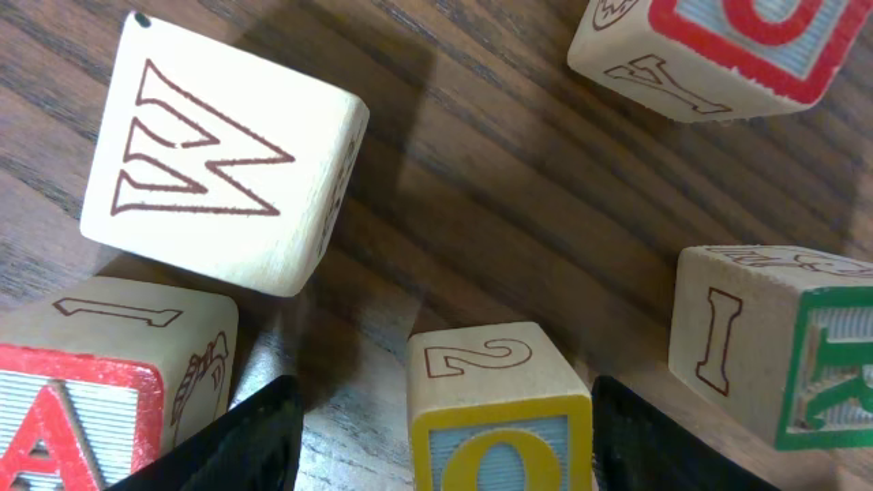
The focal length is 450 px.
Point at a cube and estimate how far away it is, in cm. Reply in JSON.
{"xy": [228, 142], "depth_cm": 5.6}
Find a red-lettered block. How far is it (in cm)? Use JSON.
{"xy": [707, 59], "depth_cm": 6.0}
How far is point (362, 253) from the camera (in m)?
0.092
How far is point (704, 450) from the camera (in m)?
0.063
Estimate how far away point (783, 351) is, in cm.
7.3
